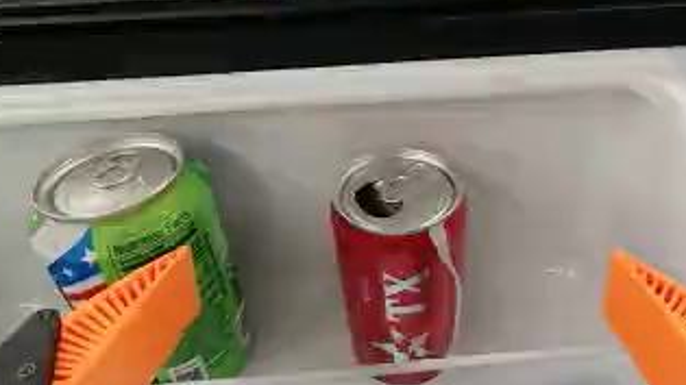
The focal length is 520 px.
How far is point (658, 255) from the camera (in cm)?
21.9
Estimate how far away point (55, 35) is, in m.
0.199
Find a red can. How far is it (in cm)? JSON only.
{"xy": [401, 275], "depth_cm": 20.1}
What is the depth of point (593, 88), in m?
0.215
